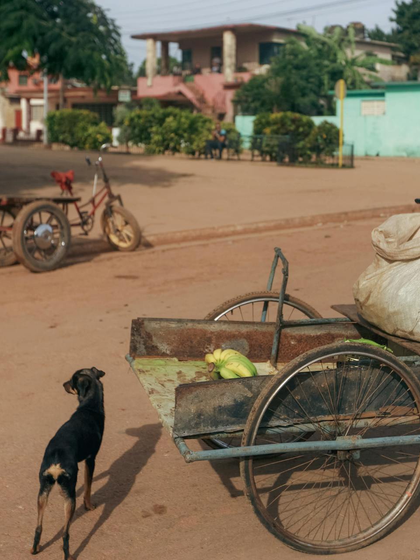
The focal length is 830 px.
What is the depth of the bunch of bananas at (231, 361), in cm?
405.9
